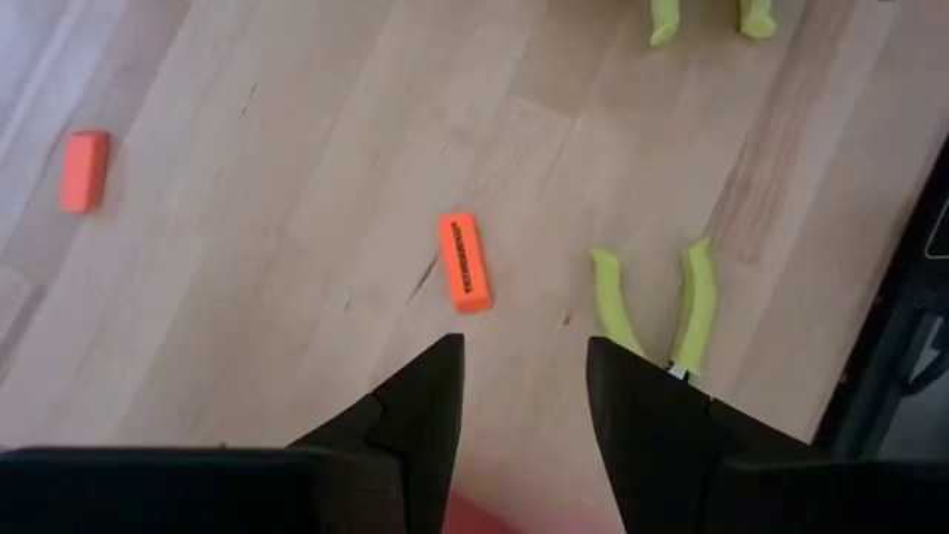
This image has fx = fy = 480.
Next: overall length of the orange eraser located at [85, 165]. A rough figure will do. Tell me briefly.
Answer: The longest visible dimension of the orange eraser located at [85, 165] is 2 inches.
